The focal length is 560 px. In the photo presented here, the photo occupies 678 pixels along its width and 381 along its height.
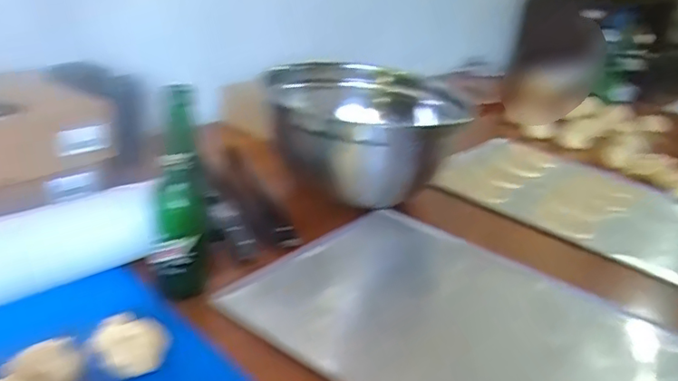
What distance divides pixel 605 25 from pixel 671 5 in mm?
236

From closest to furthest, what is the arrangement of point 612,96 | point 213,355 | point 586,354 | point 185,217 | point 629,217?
point 213,355 → point 185,217 → point 586,354 → point 629,217 → point 612,96

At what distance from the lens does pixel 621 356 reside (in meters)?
0.616

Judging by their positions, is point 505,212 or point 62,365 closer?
point 62,365

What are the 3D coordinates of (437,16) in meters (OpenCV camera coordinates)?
(0.340, -0.600, 1.948)

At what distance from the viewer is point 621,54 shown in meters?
2.147

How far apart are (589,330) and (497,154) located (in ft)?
1.705

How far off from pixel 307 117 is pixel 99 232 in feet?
0.957

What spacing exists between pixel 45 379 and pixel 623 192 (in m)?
0.906

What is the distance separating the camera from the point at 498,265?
719 millimetres

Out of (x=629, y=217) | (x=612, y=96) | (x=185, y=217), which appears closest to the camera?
(x=185, y=217)

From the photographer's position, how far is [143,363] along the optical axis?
0.465 metres

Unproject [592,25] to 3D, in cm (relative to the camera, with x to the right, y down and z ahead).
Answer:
(78.3, -50.9, 174.2)

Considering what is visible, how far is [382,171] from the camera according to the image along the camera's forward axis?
787mm

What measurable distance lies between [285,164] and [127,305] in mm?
312

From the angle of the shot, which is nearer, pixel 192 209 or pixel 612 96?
pixel 192 209

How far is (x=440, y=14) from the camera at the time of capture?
195.2cm

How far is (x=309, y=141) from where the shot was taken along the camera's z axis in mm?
758

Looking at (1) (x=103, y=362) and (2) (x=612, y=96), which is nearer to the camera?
(1) (x=103, y=362)

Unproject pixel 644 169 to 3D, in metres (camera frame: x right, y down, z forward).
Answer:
(0.585, -0.041, 1.080)

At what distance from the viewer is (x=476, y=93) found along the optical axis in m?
1.828

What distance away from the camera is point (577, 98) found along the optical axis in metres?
1.663

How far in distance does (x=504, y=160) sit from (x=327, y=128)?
49.9 cm
